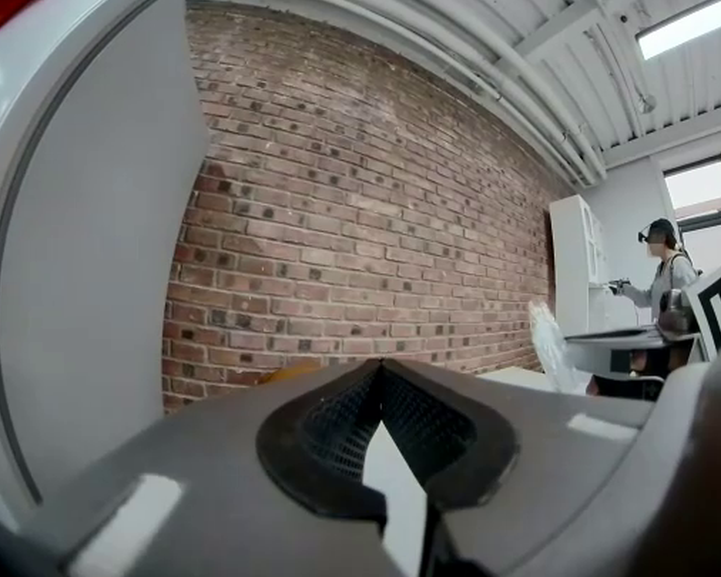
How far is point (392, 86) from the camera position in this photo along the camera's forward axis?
0.827 meters

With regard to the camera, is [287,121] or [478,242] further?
[478,242]

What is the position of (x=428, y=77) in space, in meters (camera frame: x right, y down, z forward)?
(0.405, -1.324, 0.929)

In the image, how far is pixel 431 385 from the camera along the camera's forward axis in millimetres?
78

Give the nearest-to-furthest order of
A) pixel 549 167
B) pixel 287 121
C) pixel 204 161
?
pixel 204 161 < pixel 287 121 < pixel 549 167

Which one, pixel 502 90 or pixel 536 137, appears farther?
pixel 536 137

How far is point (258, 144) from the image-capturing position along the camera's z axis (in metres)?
0.627

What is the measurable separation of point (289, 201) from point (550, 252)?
1.947 metres

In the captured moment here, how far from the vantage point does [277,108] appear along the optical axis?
63.8cm

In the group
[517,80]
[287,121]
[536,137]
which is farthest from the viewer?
[536,137]

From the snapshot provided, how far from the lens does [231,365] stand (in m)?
0.623

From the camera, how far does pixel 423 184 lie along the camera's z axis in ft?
2.898

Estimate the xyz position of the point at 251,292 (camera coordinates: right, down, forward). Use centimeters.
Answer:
(-33.9, 1.9, 64.5)

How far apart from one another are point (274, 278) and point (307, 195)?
11.95 inches

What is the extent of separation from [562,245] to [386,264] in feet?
4.896

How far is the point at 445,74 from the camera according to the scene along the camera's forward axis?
0.970 m

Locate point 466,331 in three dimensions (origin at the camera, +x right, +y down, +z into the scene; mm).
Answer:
(510, 220, 977)

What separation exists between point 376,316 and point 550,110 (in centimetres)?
207.7

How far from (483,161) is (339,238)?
1.088m

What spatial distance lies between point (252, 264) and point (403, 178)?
0.692 m

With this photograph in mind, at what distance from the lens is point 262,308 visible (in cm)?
65.8

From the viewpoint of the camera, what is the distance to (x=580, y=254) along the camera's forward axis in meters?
1.081

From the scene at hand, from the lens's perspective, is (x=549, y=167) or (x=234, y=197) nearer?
(x=234, y=197)
